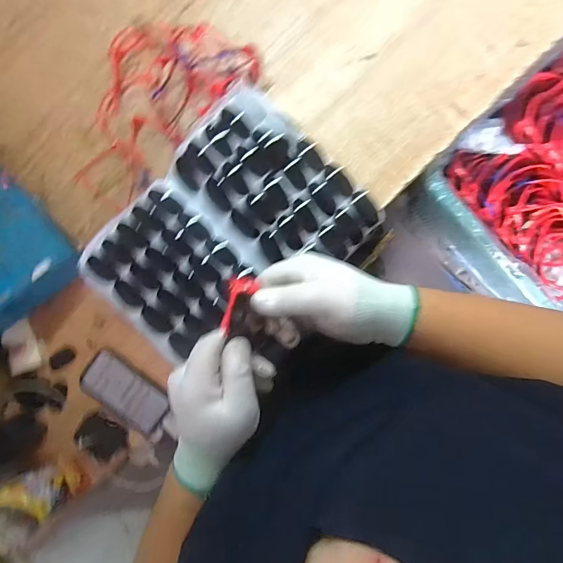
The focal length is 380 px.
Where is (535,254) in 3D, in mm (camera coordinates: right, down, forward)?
(479, -51, 691)

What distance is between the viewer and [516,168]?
689 mm

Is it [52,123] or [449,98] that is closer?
[449,98]

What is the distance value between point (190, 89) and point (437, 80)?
0.430 m

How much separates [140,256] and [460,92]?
1.981ft

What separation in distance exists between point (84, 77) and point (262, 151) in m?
0.394

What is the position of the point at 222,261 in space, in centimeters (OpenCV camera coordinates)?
(-9.0, -3.0, 59.0)

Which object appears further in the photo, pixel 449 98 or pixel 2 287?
pixel 449 98

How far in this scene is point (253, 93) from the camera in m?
0.568

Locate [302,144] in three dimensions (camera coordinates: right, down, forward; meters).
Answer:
(0.032, -0.202, 0.564)

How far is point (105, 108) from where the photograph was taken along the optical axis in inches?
27.32

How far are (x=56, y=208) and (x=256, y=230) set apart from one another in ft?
1.180

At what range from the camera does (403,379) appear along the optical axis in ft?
1.105

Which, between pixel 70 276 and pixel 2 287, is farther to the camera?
pixel 70 276

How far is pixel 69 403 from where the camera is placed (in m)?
0.710

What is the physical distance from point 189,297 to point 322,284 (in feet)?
1.078

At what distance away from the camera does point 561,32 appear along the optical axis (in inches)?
24.80

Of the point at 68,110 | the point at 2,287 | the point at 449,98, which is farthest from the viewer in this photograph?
the point at 68,110

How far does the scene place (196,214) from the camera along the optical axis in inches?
23.38

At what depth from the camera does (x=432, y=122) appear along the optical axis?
0.648m

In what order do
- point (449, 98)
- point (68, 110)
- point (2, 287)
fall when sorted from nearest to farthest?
point (2, 287) → point (449, 98) → point (68, 110)

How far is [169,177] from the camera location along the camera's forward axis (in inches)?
23.46

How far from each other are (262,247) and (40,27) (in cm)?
56.4
